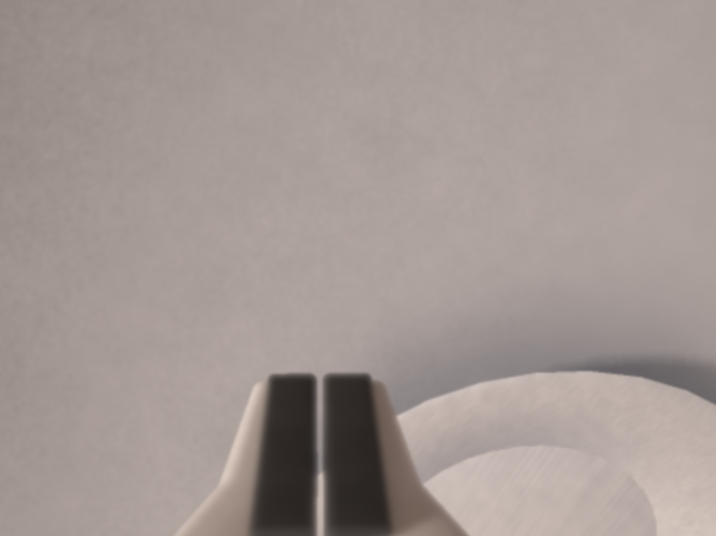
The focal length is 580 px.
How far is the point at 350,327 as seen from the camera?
0.172m

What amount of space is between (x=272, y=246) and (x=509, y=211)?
6.6 centimetres

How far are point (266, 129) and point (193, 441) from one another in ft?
0.344

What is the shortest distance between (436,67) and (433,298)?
6.5cm

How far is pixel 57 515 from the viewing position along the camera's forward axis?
196mm

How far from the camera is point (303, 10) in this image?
13.6 centimetres

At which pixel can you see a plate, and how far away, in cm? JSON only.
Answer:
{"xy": [603, 487], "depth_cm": 19.9}

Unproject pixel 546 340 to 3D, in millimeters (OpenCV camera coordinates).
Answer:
(57, 22, 178)

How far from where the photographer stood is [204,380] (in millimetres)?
177

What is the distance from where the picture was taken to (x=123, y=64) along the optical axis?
138 mm

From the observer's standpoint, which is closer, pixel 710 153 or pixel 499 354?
pixel 710 153

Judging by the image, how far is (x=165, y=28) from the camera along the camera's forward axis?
136 mm

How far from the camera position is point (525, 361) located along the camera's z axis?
181mm

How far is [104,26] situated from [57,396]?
11.2 centimetres

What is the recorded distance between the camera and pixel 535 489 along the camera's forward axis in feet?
0.647

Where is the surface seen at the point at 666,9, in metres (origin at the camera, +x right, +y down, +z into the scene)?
(0.075, -0.063, 0.141)
